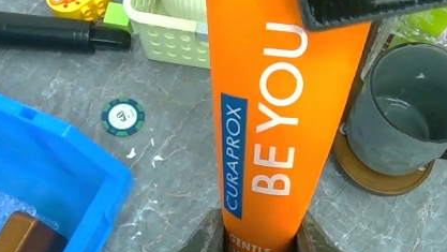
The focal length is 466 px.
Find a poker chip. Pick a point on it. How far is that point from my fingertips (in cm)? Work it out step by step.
Where the fingertips would meet: at (260, 220), depth ≈ 14.9 cm
Poker chip: at (123, 116), depth ≈ 44.3 cm
Forward = object depth - fingertip depth = 44.3 - 14.9 = 29.4 cm
Right of the fingertips ≈ -13.5 cm
Down from the fingertips ≈ -6.3 cm
Straight-line distance = √(forward² + right² + down²) = √(29.4² + (-13.5)² + (-6.3)²) = 33.0 cm
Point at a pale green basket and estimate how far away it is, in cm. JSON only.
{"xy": [165, 27], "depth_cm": 39.0}
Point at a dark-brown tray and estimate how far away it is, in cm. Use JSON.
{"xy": [373, 180], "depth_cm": 42.2}
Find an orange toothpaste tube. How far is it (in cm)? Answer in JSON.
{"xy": [266, 106], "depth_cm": 10.4}
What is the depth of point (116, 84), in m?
0.457
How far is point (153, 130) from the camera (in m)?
0.445
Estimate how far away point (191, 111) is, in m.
0.456
